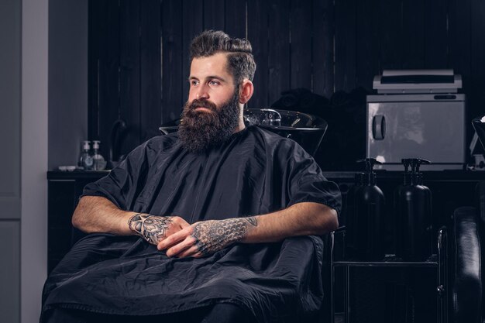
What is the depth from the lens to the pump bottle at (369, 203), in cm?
228.3
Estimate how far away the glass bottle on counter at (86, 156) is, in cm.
321.0
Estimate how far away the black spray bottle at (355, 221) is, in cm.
234.8
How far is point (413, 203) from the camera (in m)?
2.258
